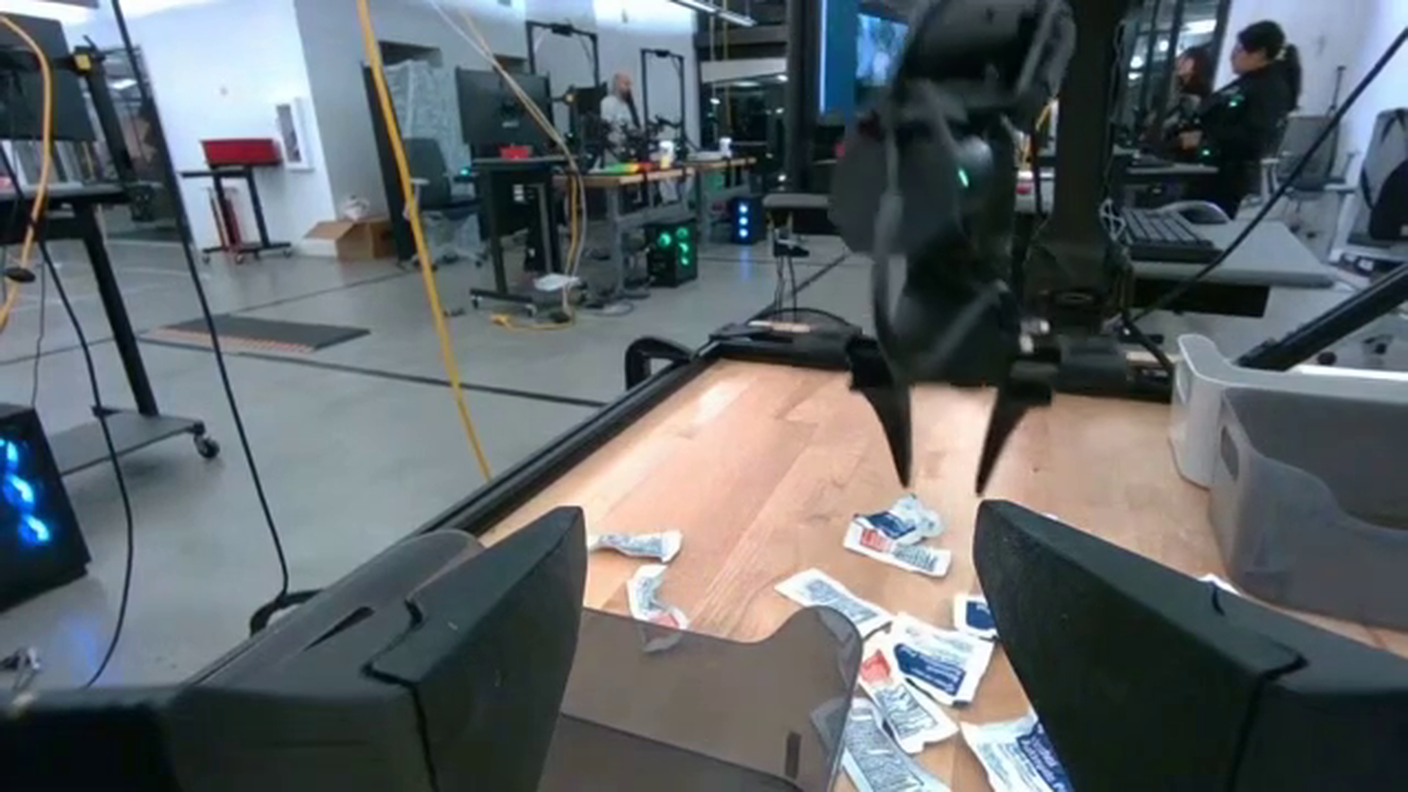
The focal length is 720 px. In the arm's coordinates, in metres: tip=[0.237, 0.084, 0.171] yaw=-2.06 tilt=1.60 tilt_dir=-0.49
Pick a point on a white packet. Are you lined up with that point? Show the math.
White packet: pixel (808, 586)
Spot straight below the gripper: below the picture
Error right in the picture ≈ 0.040 m
Error up in the picture ≈ 0.250 m
Picture right, in the arm's axes = (cos(yaw), sin(yaw)) = (cos(-2.06), sin(-2.06)) = (-0.470, -0.883)
Picture up, in the arm's axes = (-sin(yaw), cos(yaw)) = (0.883, -0.470)
Move = error right · picture right + error up · picture up = 0.040 · (-0.470, -0.883) + 0.250 · (0.883, -0.470) = (0.202, -0.153) m
New position = tip + move = (0.237, 0.084) + (0.202, -0.153) = (0.439, -0.069) m
Distance to move = √(0.202² + (-0.153)²) = 0.253 m
Lined up (within 0.02 m)? 0.253 ≥ 0.02, so no
